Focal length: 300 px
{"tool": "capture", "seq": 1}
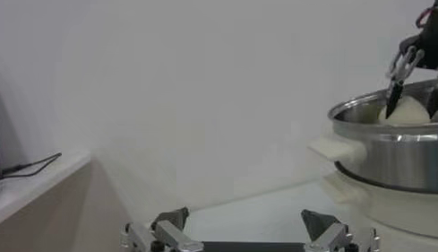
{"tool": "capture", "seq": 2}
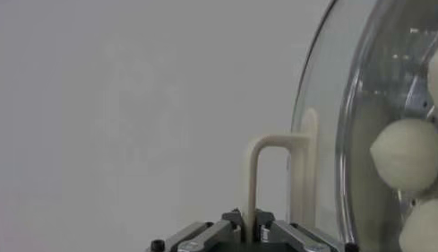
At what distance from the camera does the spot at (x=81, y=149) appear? 53.9cm
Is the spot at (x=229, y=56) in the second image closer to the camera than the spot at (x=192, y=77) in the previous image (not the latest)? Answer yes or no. yes
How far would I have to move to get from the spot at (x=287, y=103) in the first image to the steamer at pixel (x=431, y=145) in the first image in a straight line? 42.4cm
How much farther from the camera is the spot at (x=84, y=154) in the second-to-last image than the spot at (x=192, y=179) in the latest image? 18.1cm
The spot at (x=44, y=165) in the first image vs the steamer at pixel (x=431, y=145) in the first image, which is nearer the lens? the steamer at pixel (x=431, y=145) in the first image
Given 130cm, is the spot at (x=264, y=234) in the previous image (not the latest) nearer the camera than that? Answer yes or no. yes
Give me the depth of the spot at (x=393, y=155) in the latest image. 27.8cm
